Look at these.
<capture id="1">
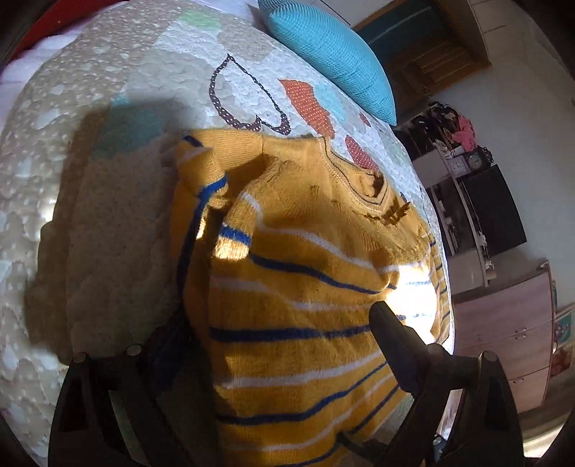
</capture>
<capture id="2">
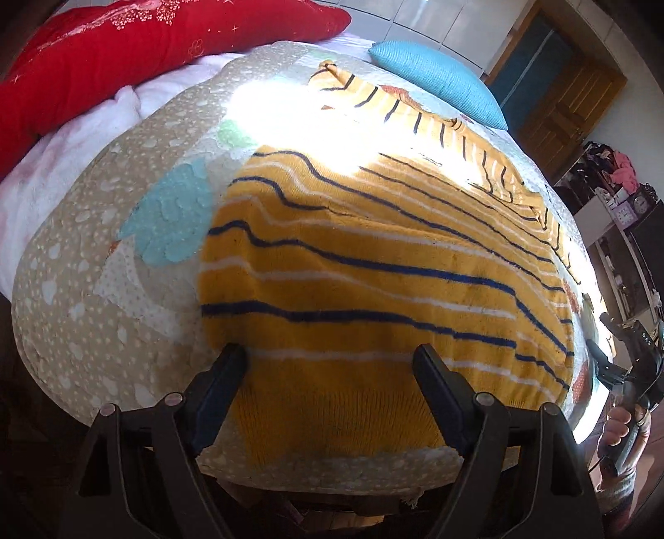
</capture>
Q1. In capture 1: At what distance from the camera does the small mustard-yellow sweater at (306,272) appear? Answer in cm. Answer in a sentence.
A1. Its depth is about 11.3 centimetres.

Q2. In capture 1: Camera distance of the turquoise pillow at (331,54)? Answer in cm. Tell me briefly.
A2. About 31.3 centimetres.

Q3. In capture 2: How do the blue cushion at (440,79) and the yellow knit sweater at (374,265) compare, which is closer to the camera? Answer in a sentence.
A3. The yellow knit sweater is nearer.

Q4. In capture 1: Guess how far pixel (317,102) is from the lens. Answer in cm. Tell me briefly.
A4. Somewhere near 29.4 centimetres.

